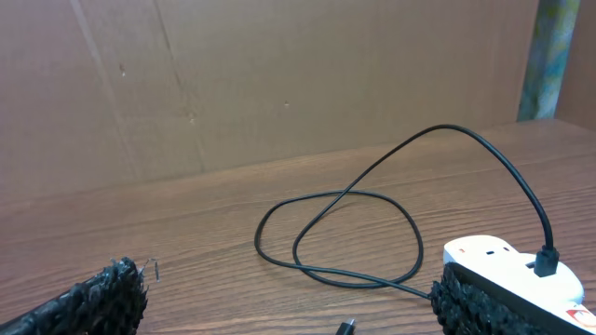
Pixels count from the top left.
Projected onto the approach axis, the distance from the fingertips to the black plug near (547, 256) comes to 1.8in.
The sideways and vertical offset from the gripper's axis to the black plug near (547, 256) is 4.9in to the right and 1.2in down.
